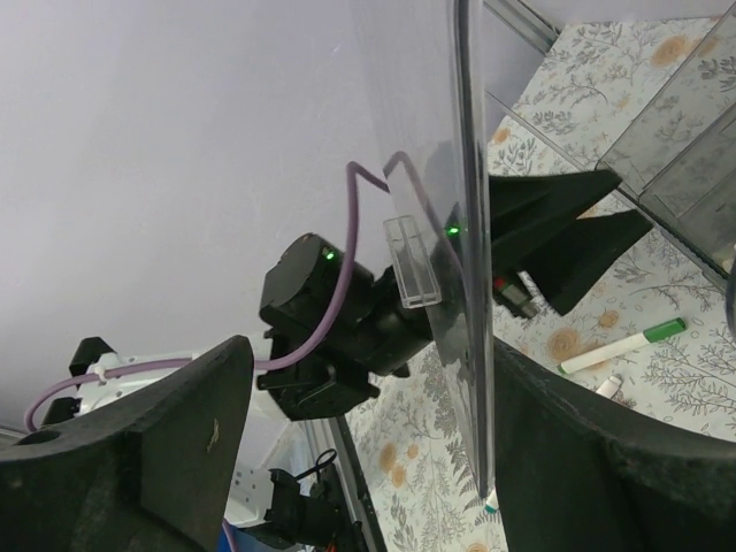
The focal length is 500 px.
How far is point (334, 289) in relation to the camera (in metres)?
0.326

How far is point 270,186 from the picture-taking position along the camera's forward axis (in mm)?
803

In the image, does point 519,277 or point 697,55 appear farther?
point 697,55

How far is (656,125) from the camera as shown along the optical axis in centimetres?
53.3

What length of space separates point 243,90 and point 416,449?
564 millimetres

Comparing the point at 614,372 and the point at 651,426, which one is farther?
the point at 614,372

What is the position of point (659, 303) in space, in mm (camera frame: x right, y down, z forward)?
(262, 24, 446)

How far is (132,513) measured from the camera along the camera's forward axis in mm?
73

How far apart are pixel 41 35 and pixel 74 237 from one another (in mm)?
280

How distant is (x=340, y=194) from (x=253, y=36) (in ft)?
0.889

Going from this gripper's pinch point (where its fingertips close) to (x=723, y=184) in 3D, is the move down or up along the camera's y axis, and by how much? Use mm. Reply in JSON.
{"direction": "up", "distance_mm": 98}

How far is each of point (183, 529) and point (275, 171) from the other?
74.4 centimetres

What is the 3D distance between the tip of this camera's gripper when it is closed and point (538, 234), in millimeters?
168

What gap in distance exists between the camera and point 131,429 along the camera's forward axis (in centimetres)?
7.7

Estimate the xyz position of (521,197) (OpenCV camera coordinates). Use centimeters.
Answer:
(9.0, -4.6, 29.5)

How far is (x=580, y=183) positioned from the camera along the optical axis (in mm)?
275

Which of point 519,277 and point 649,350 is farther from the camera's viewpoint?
point 649,350

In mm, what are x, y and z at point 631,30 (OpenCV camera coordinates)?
(333, -311, 629)

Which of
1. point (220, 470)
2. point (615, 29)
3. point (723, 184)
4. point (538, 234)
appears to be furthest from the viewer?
point (615, 29)

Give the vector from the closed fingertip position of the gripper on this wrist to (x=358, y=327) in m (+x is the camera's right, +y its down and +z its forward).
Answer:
(-0.005, 0.016, 0.201)

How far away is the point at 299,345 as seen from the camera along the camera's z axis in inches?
14.15

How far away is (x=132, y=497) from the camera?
0.073 metres

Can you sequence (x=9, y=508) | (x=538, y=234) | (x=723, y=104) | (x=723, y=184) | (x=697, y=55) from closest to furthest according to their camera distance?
1. (x=9, y=508)
2. (x=538, y=234)
3. (x=723, y=184)
4. (x=723, y=104)
5. (x=697, y=55)

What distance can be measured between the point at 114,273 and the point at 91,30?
13.90 inches

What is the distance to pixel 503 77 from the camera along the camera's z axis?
2.721 ft

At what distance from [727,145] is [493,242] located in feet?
0.978

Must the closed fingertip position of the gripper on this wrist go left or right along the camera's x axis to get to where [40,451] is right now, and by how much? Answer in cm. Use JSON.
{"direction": "left", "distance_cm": 4.0}
